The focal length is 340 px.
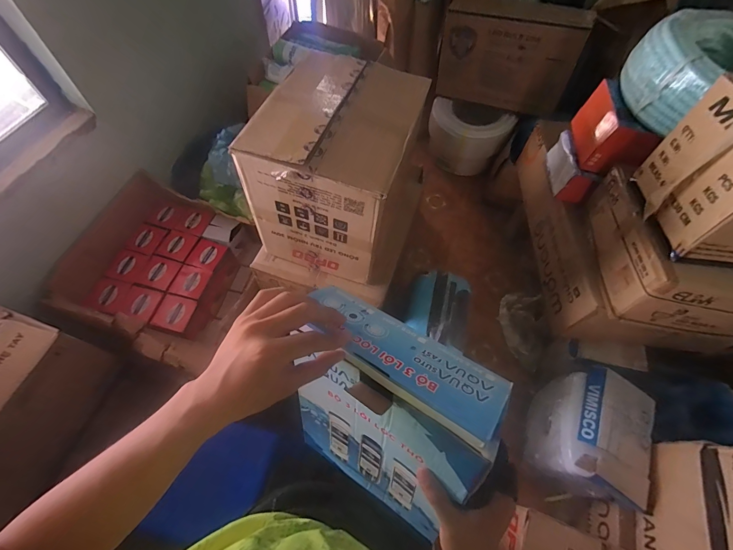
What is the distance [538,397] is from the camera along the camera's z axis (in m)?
1.308

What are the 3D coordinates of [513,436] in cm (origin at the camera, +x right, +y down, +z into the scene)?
(66.0, 72.9, 150.8)

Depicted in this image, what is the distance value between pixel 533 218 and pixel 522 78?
0.841m

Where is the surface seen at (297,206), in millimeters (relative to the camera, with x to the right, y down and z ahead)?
(-157, -157, 762)

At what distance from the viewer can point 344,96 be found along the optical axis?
76.9 centimetres

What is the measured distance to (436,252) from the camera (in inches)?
73.18

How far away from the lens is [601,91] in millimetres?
1115

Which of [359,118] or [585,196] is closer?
[359,118]

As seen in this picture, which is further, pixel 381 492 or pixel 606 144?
pixel 606 144

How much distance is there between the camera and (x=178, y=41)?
4.103 ft

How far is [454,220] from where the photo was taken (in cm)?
191.6

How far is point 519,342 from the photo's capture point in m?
1.517

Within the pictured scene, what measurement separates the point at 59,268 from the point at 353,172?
1085 mm

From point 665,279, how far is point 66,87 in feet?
5.792

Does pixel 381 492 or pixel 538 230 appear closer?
pixel 381 492

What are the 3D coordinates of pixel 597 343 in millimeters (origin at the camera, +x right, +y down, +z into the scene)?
(835, 249, 1210)

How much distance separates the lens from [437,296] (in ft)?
3.446

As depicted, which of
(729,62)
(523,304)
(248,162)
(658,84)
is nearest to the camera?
(248,162)

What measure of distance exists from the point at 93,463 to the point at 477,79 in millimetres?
2117

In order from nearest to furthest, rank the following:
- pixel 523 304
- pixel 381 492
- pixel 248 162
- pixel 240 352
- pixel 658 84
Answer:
pixel 240 352 < pixel 381 492 < pixel 248 162 < pixel 658 84 < pixel 523 304

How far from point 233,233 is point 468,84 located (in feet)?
4.865

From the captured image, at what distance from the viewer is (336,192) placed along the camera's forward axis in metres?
0.676

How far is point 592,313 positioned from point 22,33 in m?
1.784
